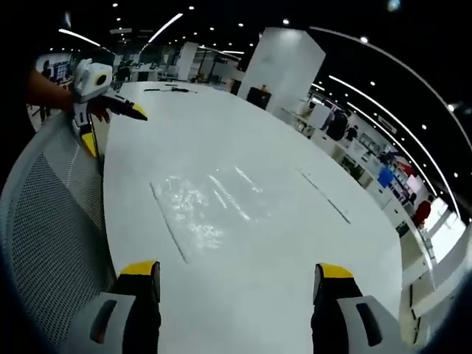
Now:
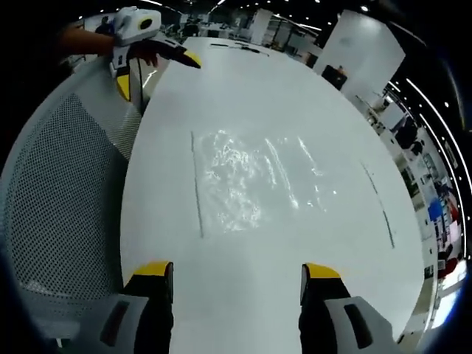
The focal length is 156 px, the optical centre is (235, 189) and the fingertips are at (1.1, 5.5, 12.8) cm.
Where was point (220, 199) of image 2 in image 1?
[189, 231]
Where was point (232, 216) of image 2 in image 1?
[203, 241]
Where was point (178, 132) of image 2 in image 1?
[138, 184]
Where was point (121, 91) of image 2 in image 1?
[87, 148]
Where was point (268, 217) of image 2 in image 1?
[231, 236]
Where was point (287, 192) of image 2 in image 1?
[239, 212]
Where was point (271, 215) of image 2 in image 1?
[233, 233]
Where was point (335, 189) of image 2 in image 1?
[279, 197]
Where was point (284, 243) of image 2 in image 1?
[250, 250]
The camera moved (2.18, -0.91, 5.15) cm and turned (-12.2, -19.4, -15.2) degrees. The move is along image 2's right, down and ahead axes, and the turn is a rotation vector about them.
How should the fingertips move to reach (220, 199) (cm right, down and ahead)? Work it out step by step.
Match in image 1: (189, 231)
Lens distortion: too large to triangulate
Depth by eye ≈ 20.3 cm
Right of the camera = (x − centre x) × depth ÷ focal length = (220 − 235) × 20.3 ÷ 156 = -2.0 cm
Down from the camera = (y − centre y) × depth ÷ focal length = (199 − 189) × 20.3 ÷ 156 = 1.3 cm
From the fingertips = (right, down, depth) − fingertips = (-2.0, 1.3, 20.3) − (1.1, 5.5, 12.8) = (-3.1, -4.2, 7.5) cm
Is that point where the fingertips would close? no
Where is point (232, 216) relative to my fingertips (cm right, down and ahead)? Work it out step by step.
Match in image 1: (203, 241)
Lens distortion: too large to triangulate
Depth by eye ≈ 19.6 cm
Right of the camera = (x − centre x) × depth ÷ focal length = (232 − 235) × 19.6 ÷ 156 = -0.4 cm
Down from the camera = (y − centre y) × depth ÷ focal length = (216 − 189) × 19.6 ÷ 156 = 3.4 cm
From the fingertips = (right, down, depth) − fingertips = (-0.4, 3.4, 19.6) − (1.1, 5.5, 12.8) = (-1.5, -2.1, 6.8) cm
Is that point where the fingertips would close? no
